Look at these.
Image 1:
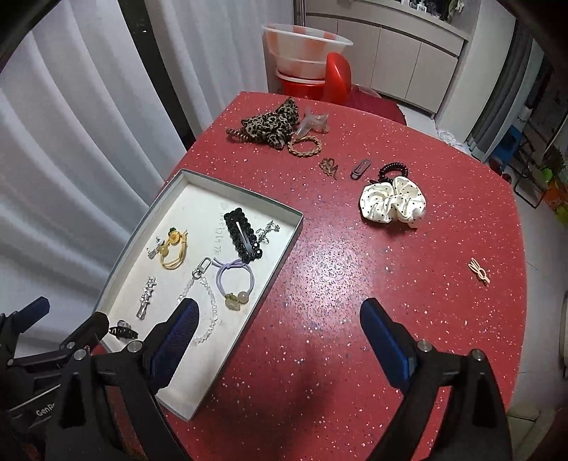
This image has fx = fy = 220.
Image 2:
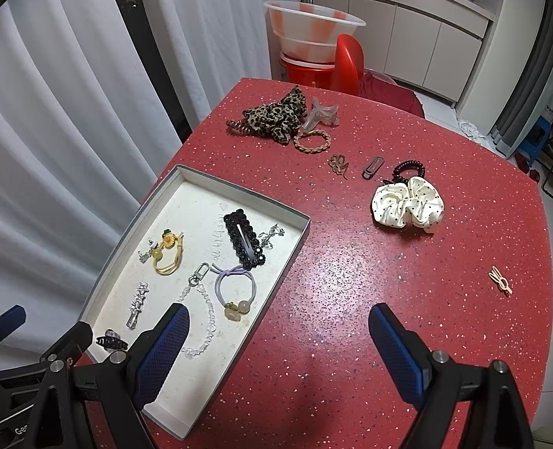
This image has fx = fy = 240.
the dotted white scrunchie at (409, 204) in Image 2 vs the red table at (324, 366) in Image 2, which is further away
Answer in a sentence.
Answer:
The dotted white scrunchie lies farther out.
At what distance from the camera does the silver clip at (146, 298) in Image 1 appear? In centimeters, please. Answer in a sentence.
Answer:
The camera is 25.9 centimeters from the silver clip at (146, 298) in Image 1.
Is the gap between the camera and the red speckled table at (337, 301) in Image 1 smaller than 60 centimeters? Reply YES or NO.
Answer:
YES.
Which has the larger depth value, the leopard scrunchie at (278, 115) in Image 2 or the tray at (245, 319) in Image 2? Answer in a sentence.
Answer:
That would be the leopard scrunchie.
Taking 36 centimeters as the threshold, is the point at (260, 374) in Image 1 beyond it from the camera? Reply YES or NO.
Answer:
NO.
